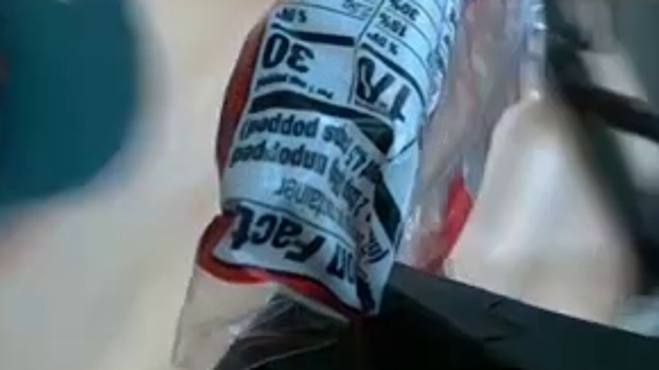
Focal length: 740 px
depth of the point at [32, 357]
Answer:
316 millimeters
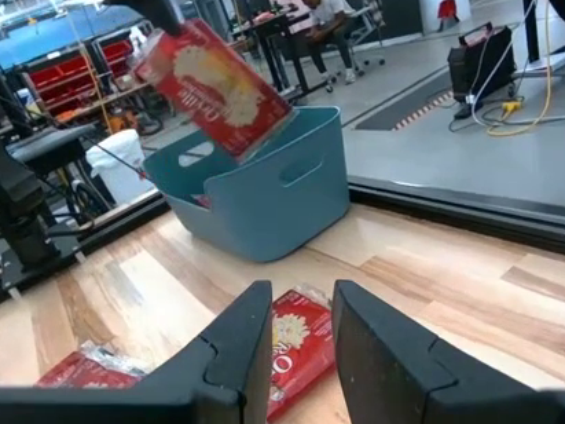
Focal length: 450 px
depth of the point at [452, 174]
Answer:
2201 millimeters
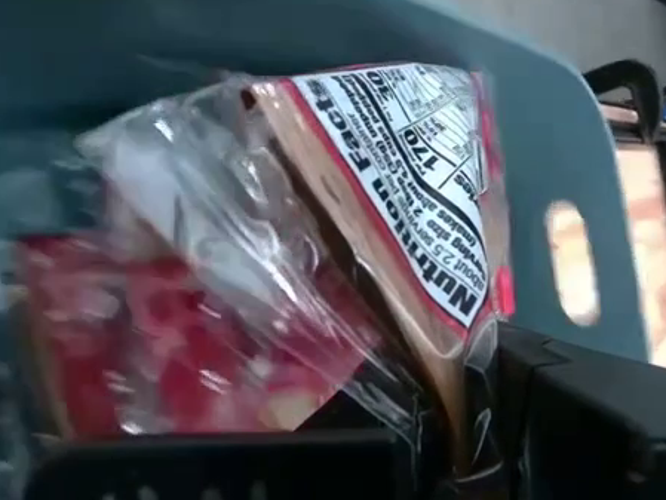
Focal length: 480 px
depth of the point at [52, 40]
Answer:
164 millimeters
